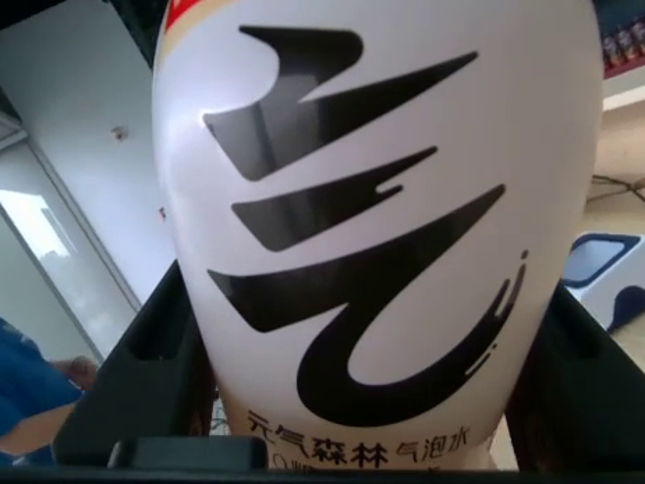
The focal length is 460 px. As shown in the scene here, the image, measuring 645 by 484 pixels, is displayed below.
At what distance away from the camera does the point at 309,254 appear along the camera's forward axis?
0.061m

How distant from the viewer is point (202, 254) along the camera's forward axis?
0.068m

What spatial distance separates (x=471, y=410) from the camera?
0.253 ft

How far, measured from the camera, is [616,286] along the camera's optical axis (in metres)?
0.462

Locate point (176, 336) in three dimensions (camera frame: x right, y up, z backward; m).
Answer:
(-0.028, -0.018, -0.086)

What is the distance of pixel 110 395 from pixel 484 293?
0.059 m

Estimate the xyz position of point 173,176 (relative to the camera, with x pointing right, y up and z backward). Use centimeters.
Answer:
(-2.1, 0.9, -6.5)

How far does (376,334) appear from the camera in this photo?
0.215 ft

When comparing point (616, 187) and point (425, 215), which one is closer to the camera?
point (425, 215)

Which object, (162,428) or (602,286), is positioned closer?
(162,428)

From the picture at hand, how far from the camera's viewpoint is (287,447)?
8.1 centimetres

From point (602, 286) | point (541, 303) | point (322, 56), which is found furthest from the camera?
point (602, 286)

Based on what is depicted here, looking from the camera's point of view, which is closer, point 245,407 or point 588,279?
point 245,407

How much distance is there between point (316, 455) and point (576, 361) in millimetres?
47

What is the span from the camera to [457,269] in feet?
0.204

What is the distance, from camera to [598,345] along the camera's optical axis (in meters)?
0.082

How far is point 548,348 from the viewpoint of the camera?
0.267 feet

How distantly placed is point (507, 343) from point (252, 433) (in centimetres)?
4.7

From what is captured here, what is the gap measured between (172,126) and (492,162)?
42mm

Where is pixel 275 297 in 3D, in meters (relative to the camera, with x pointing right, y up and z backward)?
(-0.007, -0.008, -0.065)

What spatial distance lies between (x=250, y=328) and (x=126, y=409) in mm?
22

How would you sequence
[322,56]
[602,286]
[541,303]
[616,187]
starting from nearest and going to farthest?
[322,56]
[541,303]
[602,286]
[616,187]
